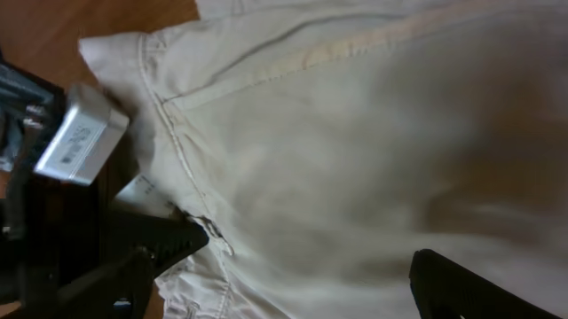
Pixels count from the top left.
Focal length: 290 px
What's the planar correction from the current tool axis to the shorts at (355, 151), in mm? Use signs: + is right and down.
=> 40, -9
For the TCP to reach the white labelled block at (80, 133), what translation is needed in the TCP frame, in mm? Count right and down and forward as positive.
=> -95, -26, 55
Along the approach direction, how far is the shorts at (355, 151) past the fingertips, in mm?
=> 73
